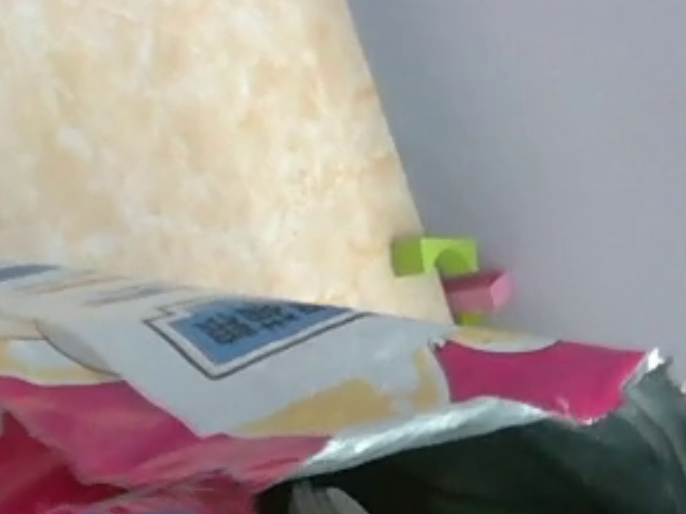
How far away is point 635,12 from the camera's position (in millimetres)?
754

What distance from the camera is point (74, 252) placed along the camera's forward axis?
53.3cm

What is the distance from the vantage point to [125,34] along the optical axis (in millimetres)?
592

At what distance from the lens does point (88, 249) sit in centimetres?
54.1

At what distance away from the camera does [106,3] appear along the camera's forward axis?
1.916 ft

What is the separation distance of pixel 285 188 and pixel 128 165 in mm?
137

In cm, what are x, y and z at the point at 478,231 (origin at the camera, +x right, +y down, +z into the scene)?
(10.5, -1.9, 86.7)

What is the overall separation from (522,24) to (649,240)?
18.3 centimetres

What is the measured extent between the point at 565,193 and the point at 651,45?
122 mm

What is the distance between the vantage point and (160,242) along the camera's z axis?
0.586m

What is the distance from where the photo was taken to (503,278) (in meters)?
0.863

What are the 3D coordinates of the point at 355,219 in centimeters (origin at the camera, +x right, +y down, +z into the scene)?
(0.6, -2.5, 74.1)

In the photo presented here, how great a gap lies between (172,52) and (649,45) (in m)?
0.334

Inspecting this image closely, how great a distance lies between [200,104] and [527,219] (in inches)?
12.46

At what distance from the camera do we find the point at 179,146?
2.007 feet

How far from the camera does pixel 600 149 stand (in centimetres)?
79.7

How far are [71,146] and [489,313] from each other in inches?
17.45

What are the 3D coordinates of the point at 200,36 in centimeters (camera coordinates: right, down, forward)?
(-9.0, -13.6, 64.4)
